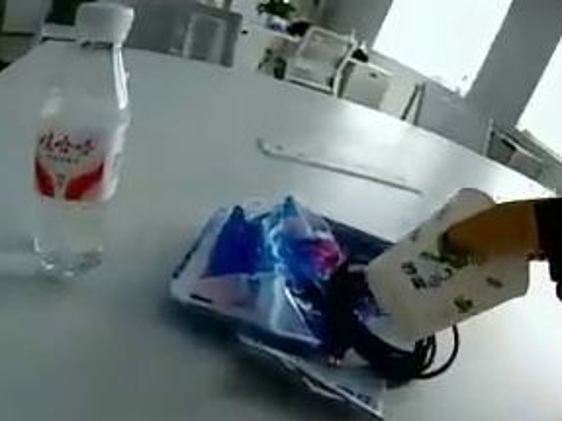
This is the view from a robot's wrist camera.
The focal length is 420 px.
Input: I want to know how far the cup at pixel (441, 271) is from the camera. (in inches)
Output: 7.9 inches
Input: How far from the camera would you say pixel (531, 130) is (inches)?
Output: 105.8 inches
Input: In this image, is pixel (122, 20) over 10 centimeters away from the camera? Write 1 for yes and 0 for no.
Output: 1
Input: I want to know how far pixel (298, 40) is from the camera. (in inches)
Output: 131.8 inches
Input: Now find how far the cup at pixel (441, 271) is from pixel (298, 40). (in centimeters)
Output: 348.9 centimeters
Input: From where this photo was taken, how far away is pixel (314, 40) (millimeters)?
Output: 3290 millimeters
